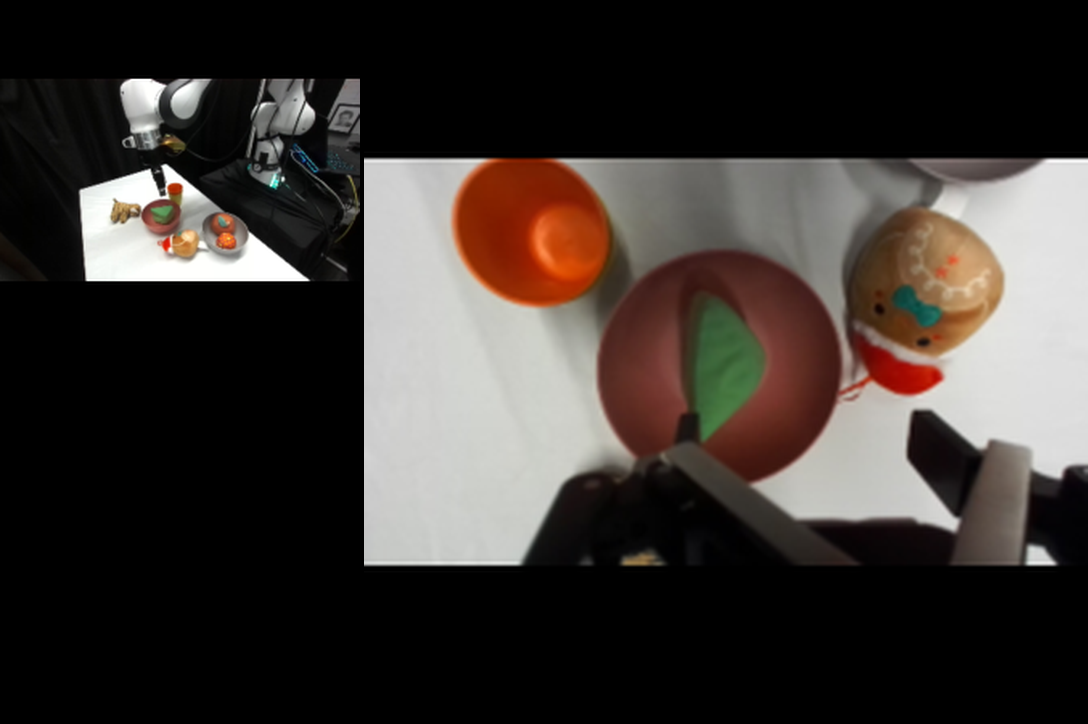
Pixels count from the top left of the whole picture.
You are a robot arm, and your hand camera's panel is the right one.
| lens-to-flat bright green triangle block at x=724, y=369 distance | 31.2 cm |
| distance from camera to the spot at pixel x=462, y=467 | 33.5 cm |
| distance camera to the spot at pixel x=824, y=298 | 33.5 cm |
